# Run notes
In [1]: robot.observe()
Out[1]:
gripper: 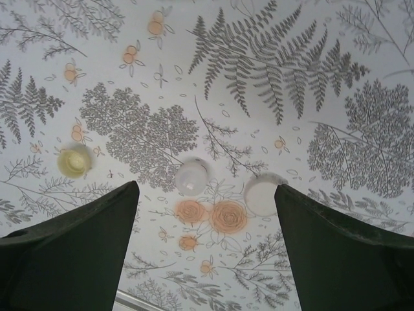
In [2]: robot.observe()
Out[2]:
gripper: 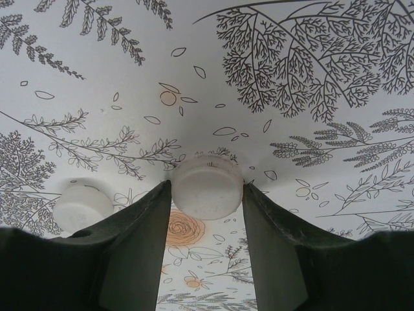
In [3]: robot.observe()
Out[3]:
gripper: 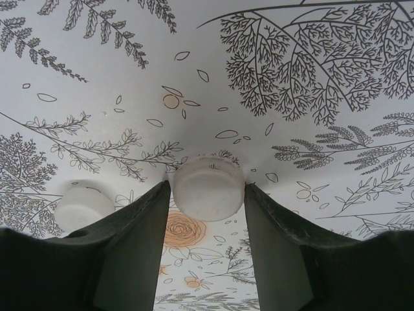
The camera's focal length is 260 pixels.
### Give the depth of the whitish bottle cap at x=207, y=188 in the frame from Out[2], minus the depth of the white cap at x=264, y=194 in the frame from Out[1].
-109 mm

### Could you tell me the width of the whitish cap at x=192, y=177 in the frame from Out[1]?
33 mm

